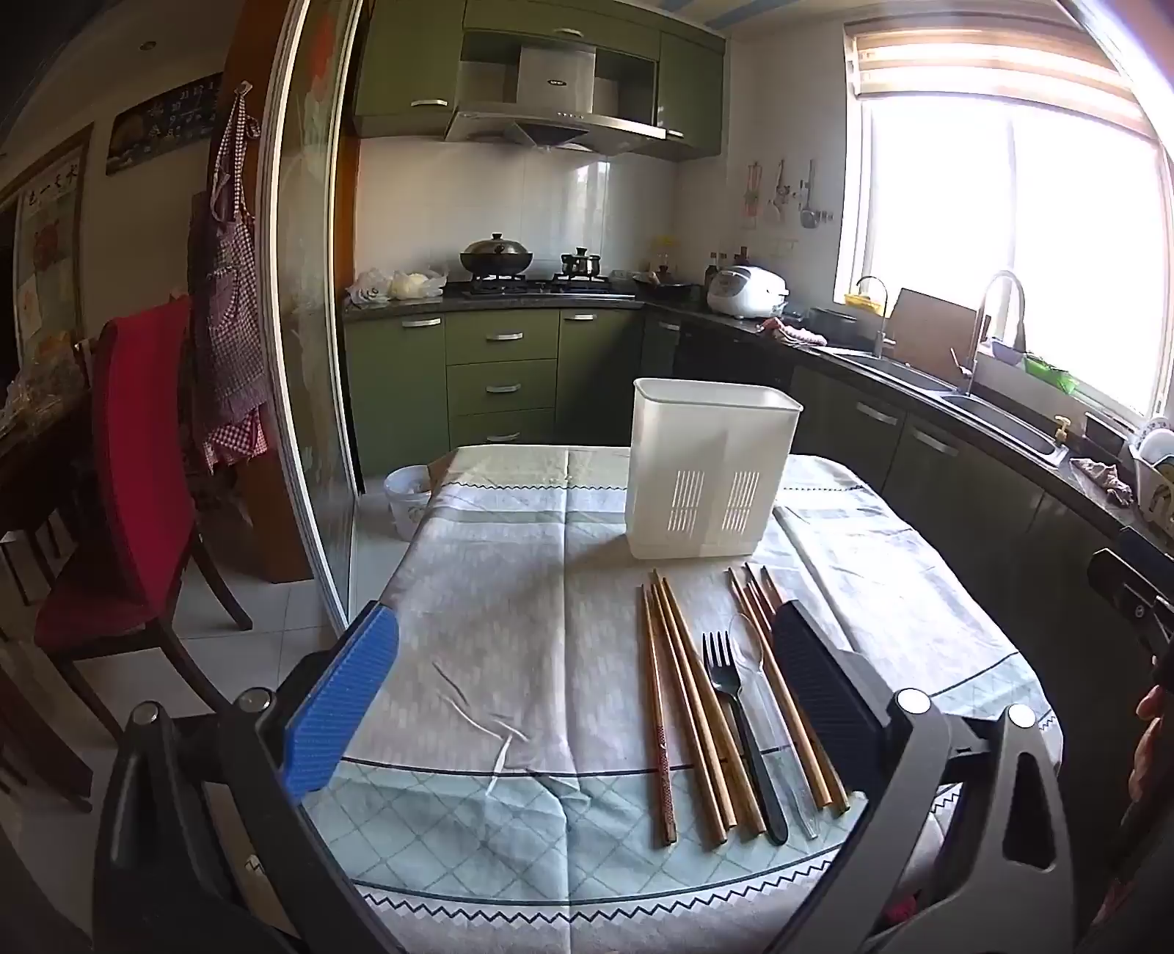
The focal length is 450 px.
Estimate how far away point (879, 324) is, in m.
1.36
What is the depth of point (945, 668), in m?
0.28
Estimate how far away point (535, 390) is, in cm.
192.5
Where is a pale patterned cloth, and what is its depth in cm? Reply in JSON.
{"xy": [486, 809], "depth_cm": 20.2}
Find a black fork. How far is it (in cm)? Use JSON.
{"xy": [719, 654], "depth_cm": 31.7}
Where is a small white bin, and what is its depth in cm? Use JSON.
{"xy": [711, 448], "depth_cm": 36.8}
